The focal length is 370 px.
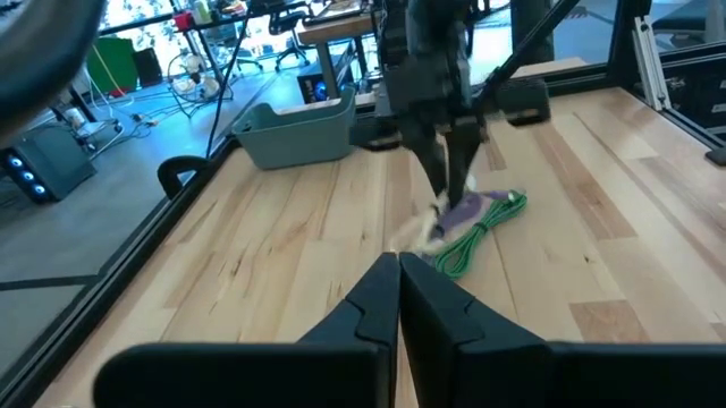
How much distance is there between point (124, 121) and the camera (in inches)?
173.79

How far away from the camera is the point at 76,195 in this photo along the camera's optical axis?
317.7 cm

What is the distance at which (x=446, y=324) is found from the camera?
0.212ft

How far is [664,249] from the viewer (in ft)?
1.12

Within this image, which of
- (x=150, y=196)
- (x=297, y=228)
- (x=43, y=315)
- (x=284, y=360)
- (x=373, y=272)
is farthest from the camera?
(x=150, y=196)

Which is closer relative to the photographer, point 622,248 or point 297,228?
point 622,248

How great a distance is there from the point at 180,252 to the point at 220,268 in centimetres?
9.0

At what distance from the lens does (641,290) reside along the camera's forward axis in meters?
0.31

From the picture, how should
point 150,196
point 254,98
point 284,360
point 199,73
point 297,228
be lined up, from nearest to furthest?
point 284,360
point 297,228
point 150,196
point 254,98
point 199,73

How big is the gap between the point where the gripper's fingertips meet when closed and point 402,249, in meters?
0.31

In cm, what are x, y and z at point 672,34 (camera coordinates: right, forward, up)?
(147.8, 175.3, 83.5)

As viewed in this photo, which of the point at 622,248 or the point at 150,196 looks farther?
the point at 150,196

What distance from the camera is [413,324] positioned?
0.09 metres

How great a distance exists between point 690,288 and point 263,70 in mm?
5022

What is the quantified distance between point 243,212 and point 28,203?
12.835ft

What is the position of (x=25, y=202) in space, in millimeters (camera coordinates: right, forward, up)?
(-3085, 3299, 49)

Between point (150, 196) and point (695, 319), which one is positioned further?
point (150, 196)

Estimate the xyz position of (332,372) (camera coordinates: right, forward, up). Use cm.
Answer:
(-0.3, 3.5, -1.6)

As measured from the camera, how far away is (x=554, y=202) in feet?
1.41

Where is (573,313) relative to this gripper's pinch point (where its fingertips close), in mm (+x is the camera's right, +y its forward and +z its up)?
(167, 201, -71)

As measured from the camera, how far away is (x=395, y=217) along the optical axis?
471 millimetres

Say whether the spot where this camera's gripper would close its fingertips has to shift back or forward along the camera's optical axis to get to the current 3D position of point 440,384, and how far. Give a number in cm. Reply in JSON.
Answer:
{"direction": "back", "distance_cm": 4.3}

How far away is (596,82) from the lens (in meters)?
0.64

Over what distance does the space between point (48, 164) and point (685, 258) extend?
412.2cm

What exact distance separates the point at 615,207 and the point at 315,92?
2.56m

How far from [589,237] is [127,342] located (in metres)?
0.50

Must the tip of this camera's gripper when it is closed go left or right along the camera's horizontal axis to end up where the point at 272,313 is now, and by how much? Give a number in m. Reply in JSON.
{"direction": "left", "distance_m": 0.107}
